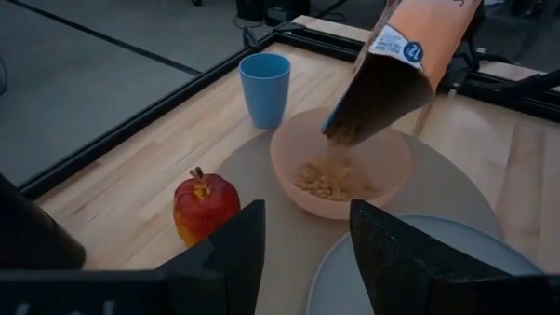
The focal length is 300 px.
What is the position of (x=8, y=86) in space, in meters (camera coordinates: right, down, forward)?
(-2.007, -0.527, 2.253)

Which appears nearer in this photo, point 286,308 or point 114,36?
point 286,308

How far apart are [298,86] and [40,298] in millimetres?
599

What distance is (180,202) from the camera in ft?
0.999

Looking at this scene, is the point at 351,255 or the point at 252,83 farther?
the point at 252,83

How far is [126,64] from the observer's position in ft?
8.142

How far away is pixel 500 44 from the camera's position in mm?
2522

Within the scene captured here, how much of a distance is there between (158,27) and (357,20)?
197.0cm

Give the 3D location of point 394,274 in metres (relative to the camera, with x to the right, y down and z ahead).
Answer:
(0.028, 0.028, 0.071)

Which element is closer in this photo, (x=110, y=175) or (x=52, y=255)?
(x=52, y=255)

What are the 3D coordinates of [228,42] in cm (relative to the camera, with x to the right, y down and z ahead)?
(-46.3, -103.2, 273.0)

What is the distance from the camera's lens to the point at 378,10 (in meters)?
3.145

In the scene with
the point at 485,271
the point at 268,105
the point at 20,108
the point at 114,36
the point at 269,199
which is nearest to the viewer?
the point at 485,271

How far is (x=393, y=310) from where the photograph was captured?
2.89 inches

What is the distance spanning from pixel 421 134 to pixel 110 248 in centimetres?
48.3

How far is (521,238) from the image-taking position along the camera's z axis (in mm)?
359

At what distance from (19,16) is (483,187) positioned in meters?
4.381

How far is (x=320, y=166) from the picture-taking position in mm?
391

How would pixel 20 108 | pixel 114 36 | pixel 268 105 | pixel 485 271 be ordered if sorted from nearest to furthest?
pixel 485 271 → pixel 268 105 → pixel 20 108 → pixel 114 36

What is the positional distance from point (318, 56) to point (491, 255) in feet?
1.711

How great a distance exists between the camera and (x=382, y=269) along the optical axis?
3.08 inches

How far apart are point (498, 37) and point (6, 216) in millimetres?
3369

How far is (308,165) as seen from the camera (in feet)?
1.320
